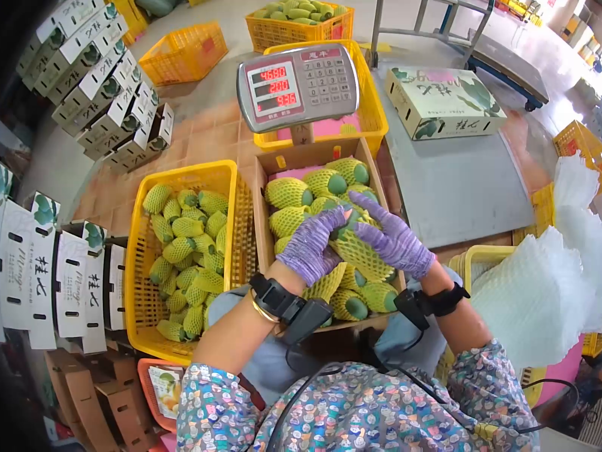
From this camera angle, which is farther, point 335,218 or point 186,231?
point 186,231

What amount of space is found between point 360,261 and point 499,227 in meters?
0.692

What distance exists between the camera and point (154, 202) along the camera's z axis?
0.687m

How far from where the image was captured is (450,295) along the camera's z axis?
251 millimetres

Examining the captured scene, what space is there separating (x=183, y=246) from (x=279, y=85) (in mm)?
597

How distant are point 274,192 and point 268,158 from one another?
98 mm

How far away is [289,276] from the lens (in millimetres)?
274

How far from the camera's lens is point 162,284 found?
724 mm

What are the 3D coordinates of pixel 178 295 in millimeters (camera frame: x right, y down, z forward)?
(-462, 253, 750)

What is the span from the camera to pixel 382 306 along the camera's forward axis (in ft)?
1.358

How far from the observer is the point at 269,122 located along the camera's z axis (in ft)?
1.416

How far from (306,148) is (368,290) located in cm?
37.0

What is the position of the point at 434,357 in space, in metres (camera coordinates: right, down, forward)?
(0.266, 0.275, 0.359)

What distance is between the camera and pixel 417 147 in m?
0.687

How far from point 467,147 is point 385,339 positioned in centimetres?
73.3

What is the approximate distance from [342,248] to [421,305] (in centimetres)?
14.5

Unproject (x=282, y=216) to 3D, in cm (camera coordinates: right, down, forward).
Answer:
(-4.2, -2.0, 51.3)

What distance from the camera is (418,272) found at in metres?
0.265

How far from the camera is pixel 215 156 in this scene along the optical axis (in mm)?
1048
